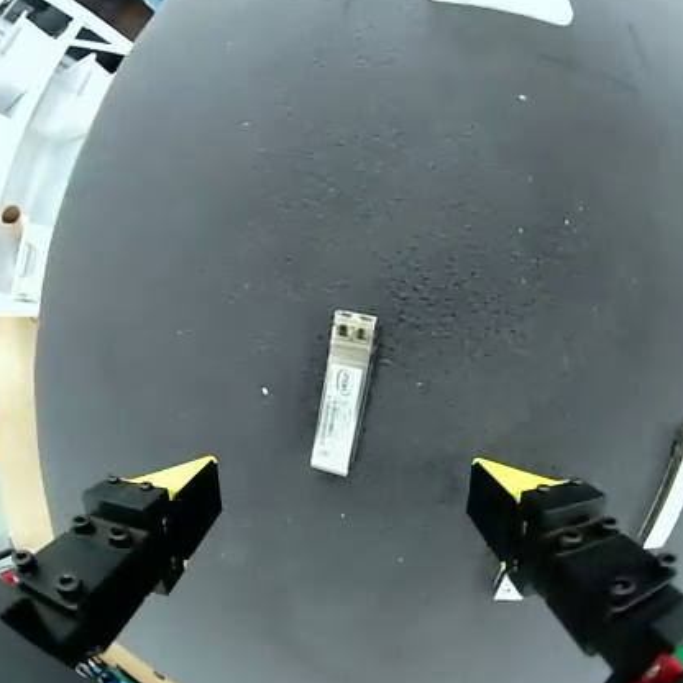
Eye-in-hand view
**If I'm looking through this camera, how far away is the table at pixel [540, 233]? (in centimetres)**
10.5cm

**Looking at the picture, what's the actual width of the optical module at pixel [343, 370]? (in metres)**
0.015m

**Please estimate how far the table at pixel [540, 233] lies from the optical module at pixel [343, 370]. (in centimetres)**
8.6cm

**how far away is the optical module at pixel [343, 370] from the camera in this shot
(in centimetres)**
11.6cm

